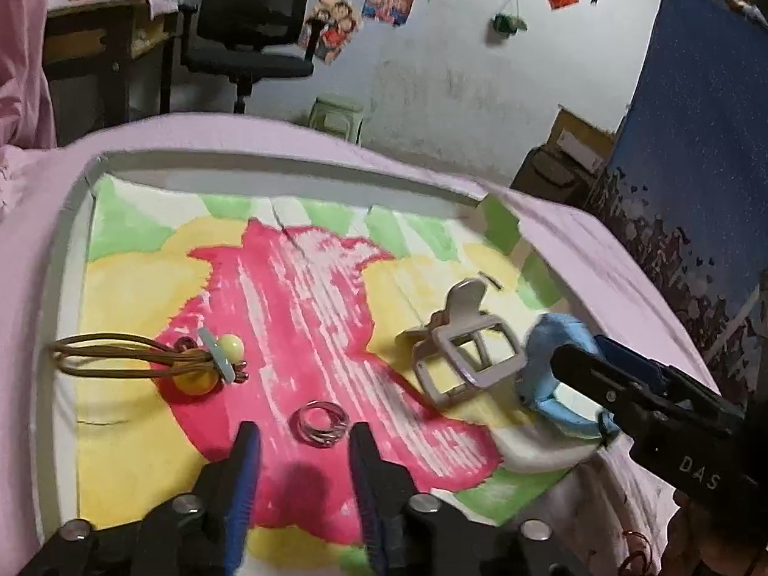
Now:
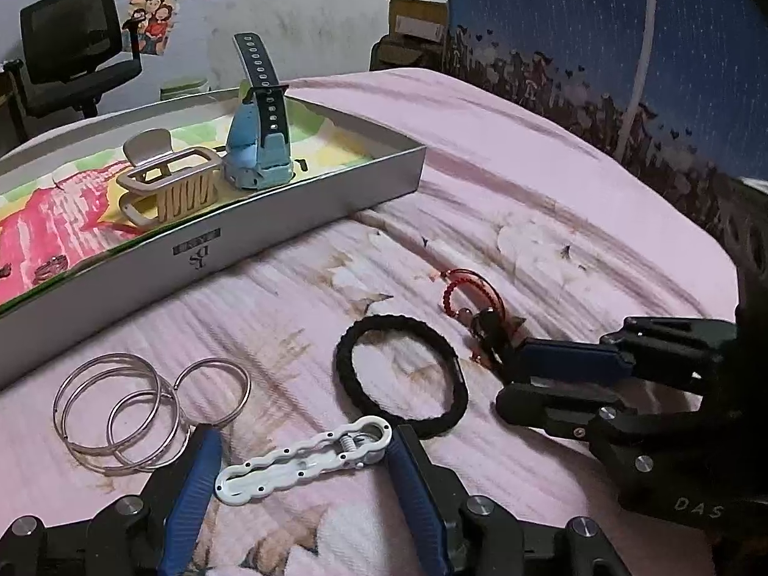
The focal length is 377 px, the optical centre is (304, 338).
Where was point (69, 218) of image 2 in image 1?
[324, 317]
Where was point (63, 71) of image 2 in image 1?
[231, 37]
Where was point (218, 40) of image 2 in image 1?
[386, 72]
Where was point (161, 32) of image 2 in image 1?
[337, 43]
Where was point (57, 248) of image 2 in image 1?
[317, 372]
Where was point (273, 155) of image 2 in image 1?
hidden
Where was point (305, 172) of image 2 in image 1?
hidden
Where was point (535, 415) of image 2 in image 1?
moved
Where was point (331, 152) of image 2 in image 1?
hidden
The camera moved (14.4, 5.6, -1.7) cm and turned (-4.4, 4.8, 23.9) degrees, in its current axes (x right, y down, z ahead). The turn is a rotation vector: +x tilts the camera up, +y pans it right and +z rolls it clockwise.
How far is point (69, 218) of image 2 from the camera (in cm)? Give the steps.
Same point in image 1: (324, 317)
Lens distortion: too large to triangulate
Depth by eye ≈ 20.8 cm
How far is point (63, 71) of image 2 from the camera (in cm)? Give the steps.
Same point in image 1: (231, 37)
Lens distortion: too large to triangulate
Depth by eye ≈ 111.6 cm
